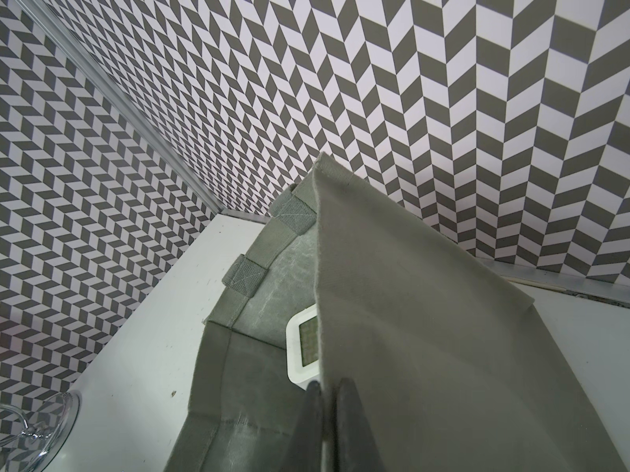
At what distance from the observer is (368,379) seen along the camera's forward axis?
10.4 cm

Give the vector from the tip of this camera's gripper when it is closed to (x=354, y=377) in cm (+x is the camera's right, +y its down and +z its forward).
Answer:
(1.2, -0.4, 0.6)

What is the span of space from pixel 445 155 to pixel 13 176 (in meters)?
0.809

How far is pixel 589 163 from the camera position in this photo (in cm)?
24.2

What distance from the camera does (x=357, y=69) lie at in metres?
0.290

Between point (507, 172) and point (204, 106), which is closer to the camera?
point (507, 172)

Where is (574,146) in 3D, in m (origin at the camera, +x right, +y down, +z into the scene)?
(0.226, -0.073, 0.238)

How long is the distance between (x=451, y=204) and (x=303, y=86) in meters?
0.239

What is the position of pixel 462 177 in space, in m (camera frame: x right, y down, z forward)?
(0.173, -0.064, 0.317)

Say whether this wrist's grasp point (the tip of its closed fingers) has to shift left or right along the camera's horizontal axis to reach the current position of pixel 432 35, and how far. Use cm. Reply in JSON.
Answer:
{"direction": "right", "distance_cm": 9.7}

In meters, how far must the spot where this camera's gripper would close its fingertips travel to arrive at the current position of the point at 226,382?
0.216

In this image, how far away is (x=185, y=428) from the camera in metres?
0.230

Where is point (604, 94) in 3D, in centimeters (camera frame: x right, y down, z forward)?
(21.5, -9.8, 20.4)

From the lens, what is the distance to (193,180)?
799 millimetres

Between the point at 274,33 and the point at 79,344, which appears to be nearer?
the point at 274,33

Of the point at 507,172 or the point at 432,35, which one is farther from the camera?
the point at 507,172

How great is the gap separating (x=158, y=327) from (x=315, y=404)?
65.3 centimetres

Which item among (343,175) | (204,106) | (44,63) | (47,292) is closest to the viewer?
(343,175)

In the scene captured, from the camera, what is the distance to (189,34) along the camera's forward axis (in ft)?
1.244

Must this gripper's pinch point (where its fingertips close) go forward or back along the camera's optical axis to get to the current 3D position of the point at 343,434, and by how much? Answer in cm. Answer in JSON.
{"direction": "back", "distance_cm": 2.6}

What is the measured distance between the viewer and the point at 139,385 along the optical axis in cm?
51.0

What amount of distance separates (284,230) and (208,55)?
0.318 meters

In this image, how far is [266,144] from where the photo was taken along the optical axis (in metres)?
0.475

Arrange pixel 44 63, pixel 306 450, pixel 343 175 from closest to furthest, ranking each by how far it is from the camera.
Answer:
1. pixel 306 450
2. pixel 343 175
3. pixel 44 63

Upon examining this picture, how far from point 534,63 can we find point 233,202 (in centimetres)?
67.8

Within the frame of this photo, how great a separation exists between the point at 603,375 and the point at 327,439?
363 millimetres

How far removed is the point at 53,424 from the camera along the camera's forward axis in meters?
0.522
